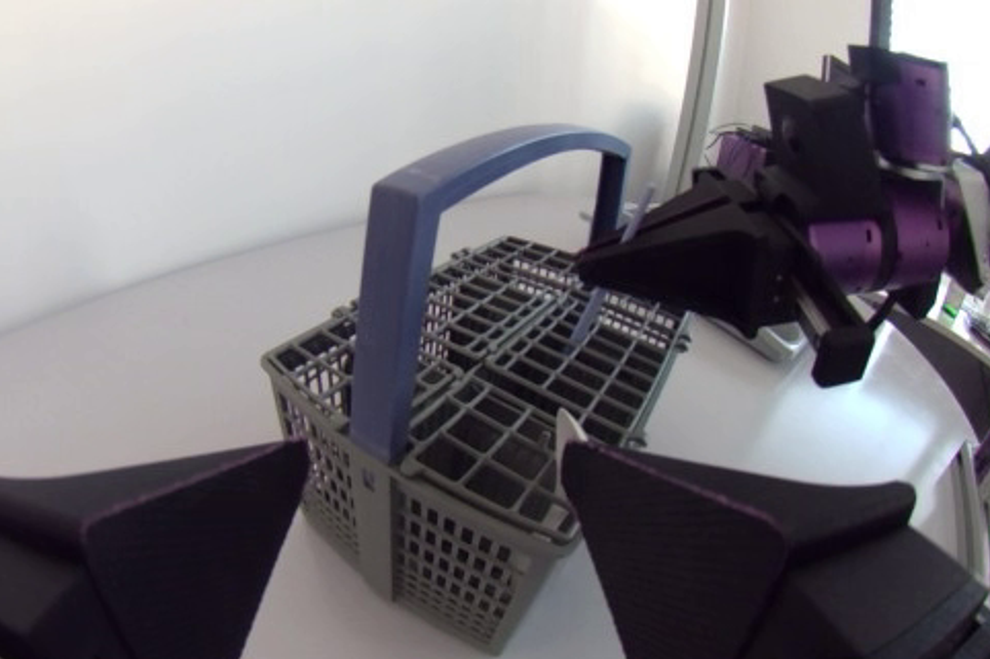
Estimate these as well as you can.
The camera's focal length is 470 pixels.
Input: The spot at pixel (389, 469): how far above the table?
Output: 11.5 centimeters
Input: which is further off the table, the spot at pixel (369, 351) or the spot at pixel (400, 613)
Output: the spot at pixel (369, 351)
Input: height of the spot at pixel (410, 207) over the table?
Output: 20.1 centimeters
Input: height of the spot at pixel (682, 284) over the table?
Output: 17.0 centimeters
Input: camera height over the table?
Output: 23.7 centimeters
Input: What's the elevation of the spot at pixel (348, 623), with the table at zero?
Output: 0.0 centimeters
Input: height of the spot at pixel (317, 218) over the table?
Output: 1.8 centimeters
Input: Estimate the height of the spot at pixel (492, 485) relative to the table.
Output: 11.2 centimeters
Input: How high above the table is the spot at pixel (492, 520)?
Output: 11.2 centimeters
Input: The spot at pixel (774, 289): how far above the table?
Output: 18.0 centimeters
